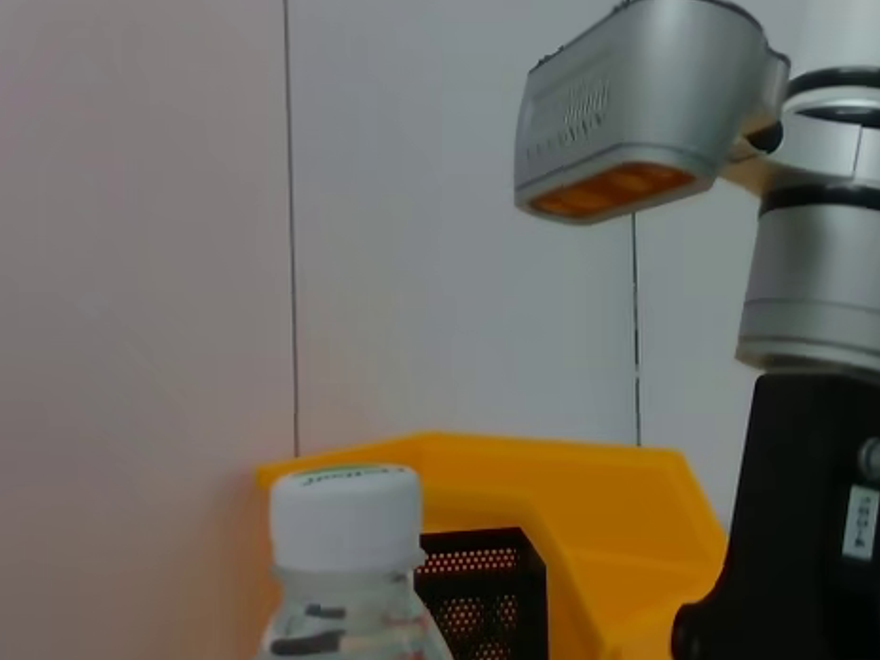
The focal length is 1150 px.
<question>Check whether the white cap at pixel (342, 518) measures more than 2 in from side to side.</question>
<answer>Nope</answer>
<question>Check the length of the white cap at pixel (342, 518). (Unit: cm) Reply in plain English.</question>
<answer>In the real world, the longest dimension of the white cap at pixel (342, 518) is about 3.1 cm.</answer>
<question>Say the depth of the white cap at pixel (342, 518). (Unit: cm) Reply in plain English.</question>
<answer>The white cap at pixel (342, 518) is at a depth of 23.3 cm.</answer>
